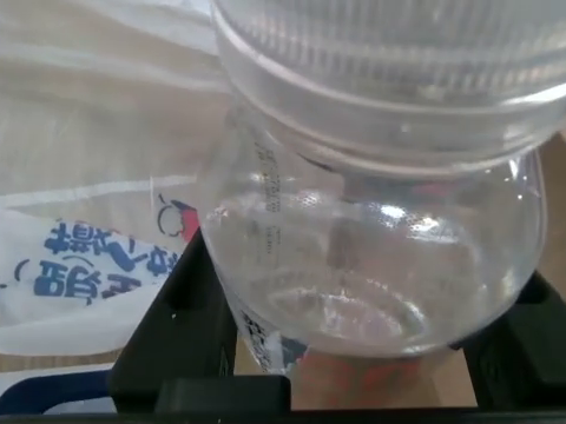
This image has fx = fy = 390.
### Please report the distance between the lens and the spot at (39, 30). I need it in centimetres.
27.1 cm.

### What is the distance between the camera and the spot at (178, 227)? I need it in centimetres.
About 30.5 cm.

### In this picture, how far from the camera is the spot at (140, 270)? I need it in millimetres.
257 mm or so.

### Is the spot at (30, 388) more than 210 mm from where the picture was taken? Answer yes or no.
no

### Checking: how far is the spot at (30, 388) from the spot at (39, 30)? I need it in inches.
roughly 9.4 in

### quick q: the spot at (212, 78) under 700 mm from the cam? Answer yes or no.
yes

